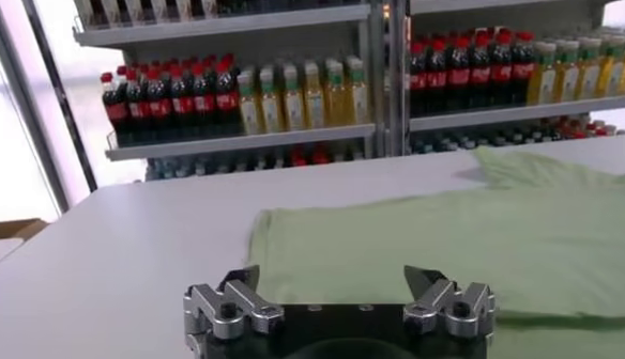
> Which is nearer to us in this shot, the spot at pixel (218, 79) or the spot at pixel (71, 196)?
the spot at pixel (218, 79)
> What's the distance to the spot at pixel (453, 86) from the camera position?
~46.0 inches
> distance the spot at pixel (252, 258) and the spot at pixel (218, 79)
~33.9 inches
